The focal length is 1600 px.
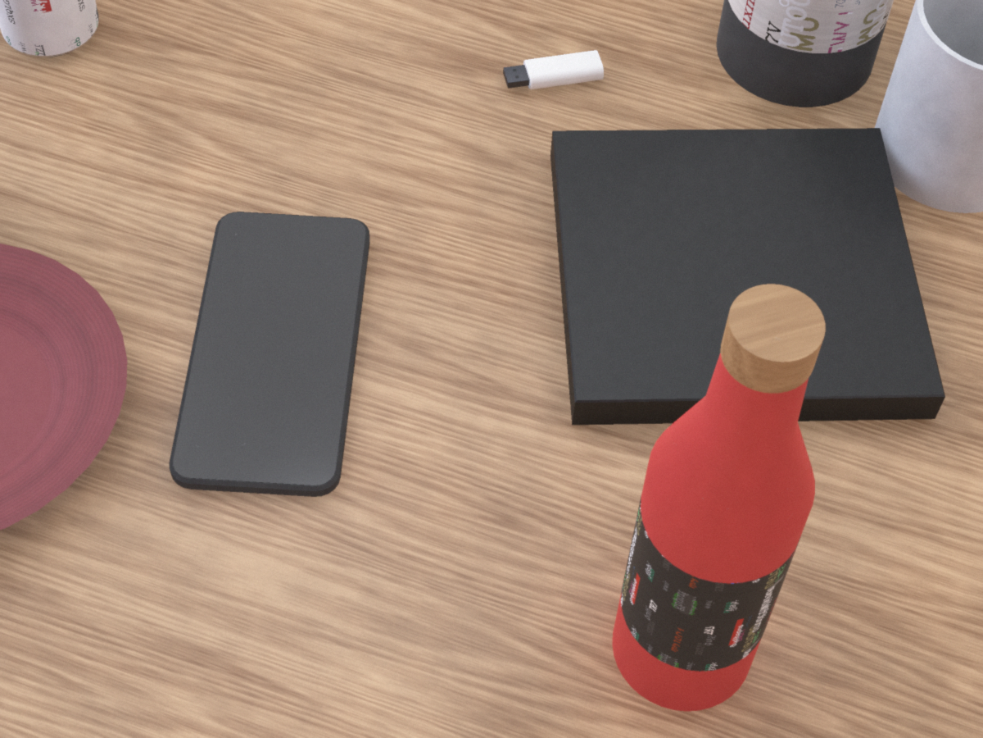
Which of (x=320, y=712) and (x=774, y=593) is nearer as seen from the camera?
(x=774, y=593)

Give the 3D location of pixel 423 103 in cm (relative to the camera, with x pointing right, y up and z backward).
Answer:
(-3.6, 14.3, -86.2)

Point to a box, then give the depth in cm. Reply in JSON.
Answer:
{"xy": [722, 237], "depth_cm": 78.8}

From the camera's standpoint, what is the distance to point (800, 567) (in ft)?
2.32

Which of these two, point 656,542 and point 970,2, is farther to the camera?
point 970,2

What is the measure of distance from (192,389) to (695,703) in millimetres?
270

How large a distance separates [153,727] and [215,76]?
37.3 centimetres

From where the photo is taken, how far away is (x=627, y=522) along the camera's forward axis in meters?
0.72

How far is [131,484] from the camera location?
0.72 m

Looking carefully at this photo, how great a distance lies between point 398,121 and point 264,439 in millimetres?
215

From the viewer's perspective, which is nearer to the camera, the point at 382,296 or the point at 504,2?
the point at 382,296

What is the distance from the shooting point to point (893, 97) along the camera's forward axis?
2.671 feet

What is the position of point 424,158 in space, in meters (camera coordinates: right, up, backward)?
(-0.035, 0.110, -0.839)

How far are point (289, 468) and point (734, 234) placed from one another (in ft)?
0.82

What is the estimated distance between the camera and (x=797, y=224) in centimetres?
79.4

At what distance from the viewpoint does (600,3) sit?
91.1 centimetres

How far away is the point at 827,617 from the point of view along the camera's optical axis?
693 mm

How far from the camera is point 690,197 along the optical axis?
0.80m

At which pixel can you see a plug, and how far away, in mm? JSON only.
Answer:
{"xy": [555, 70], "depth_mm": 865}
